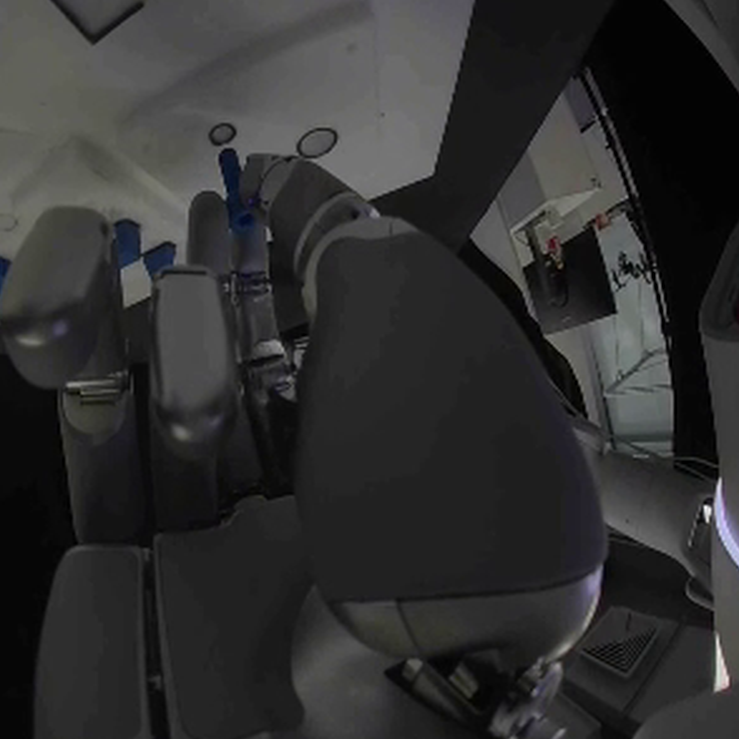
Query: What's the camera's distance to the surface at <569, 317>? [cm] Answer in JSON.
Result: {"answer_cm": 167}
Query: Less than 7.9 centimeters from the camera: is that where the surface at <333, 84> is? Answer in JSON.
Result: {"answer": false}
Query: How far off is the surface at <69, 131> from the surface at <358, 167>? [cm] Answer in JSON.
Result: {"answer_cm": 16}
